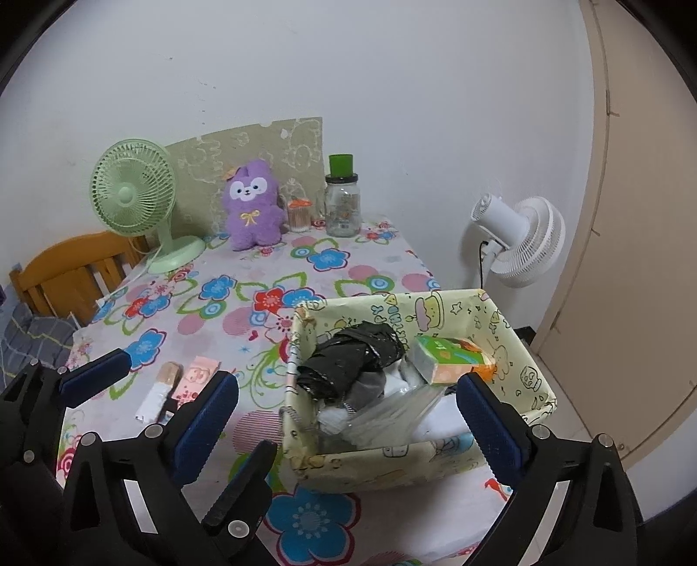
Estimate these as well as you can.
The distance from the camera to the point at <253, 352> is 0.332 m.
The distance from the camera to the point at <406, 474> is 0.142 m.
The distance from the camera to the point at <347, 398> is 0.192 m.
